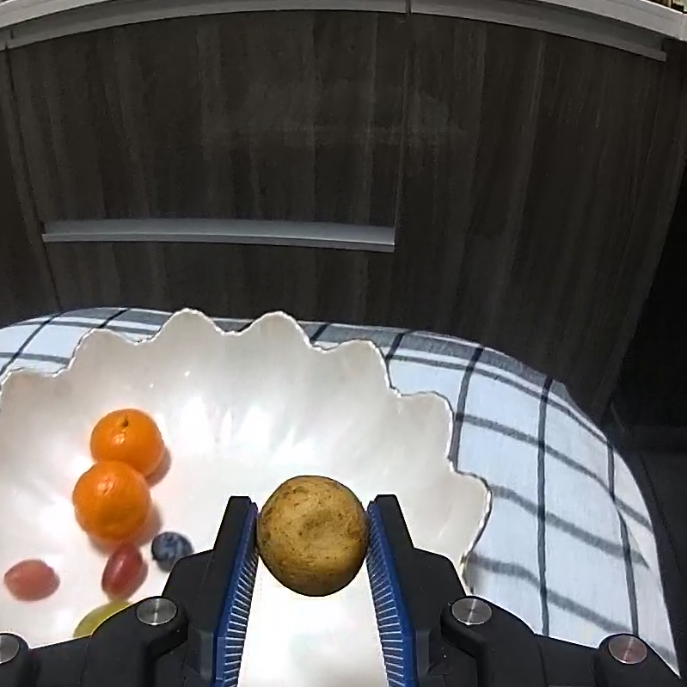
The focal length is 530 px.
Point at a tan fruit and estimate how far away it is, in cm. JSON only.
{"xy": [310, 526], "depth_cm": 10.5}
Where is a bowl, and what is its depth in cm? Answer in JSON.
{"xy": [248, 410], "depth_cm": 33.8}
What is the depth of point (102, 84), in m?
0.637
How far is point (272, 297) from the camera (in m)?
0.827
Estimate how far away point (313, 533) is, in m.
0.105
